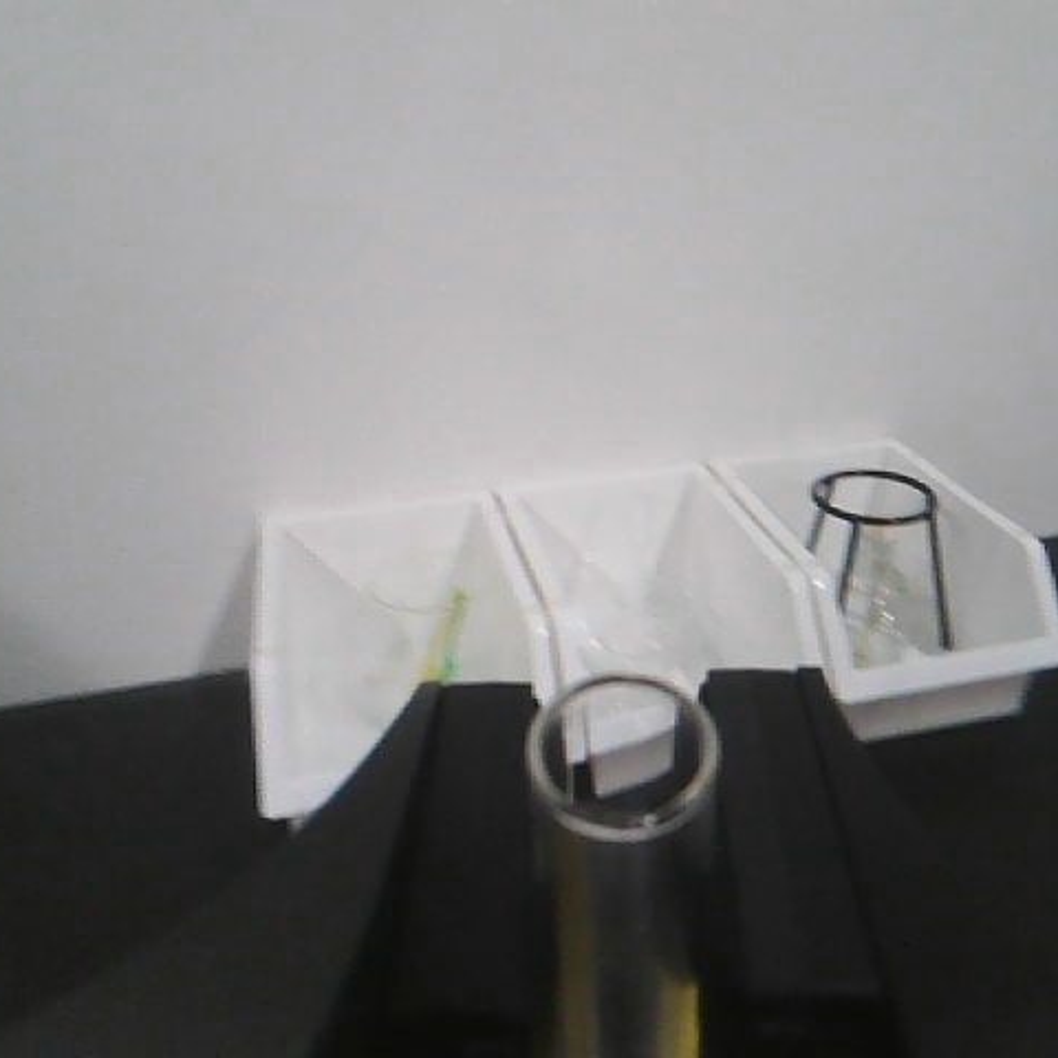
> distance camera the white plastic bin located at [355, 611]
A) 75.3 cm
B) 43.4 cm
A
